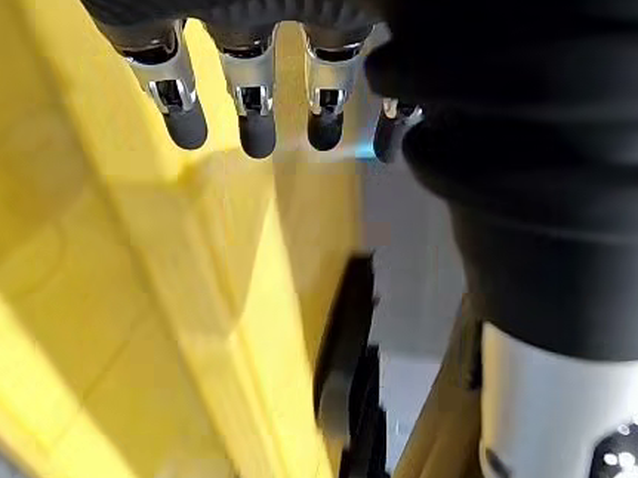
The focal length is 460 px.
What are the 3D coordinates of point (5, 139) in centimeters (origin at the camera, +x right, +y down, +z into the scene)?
(-13.9, -4.4, 19.7)

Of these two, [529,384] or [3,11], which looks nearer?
[529,384]

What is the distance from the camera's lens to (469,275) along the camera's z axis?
7.2 centimetres

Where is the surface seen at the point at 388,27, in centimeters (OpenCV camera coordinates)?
(0.9, -2.8, 6.2)

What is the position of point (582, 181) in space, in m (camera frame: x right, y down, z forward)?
(0.028, -0.006, 0.053)

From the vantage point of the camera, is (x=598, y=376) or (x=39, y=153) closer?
(x=598, y=376)

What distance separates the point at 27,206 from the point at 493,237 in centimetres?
22.1

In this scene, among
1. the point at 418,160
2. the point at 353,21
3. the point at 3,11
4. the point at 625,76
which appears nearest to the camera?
the point at 625,76

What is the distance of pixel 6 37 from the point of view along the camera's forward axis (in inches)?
7.41

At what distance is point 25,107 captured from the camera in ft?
0.662

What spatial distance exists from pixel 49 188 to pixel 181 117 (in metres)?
0.111

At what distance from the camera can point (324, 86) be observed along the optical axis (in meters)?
0.162

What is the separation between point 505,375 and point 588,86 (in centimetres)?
4.6

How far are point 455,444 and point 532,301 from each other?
0.100 meters

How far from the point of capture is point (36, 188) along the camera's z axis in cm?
21.4

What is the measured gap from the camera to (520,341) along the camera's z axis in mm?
70

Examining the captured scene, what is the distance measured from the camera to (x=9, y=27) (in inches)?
7.45

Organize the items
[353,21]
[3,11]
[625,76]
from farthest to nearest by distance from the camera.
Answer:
[3,11] → [353,21] → [625,76]

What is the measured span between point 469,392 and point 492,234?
4.24 inches

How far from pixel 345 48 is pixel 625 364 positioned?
11.2 centimetres

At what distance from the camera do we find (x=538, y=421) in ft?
0.246

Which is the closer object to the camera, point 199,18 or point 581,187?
point 581,187

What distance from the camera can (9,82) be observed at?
194mm
